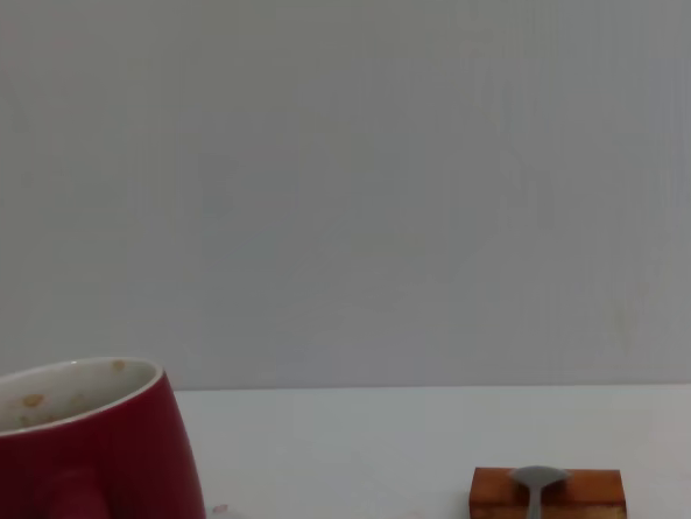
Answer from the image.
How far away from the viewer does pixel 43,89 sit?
46.5 cm
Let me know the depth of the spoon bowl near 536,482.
28.4 cm
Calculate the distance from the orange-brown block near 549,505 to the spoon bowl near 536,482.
1.0 cm
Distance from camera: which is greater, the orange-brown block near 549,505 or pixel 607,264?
Pixel 607,264
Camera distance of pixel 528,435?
37.1 cm
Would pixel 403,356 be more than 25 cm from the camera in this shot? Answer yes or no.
Yes
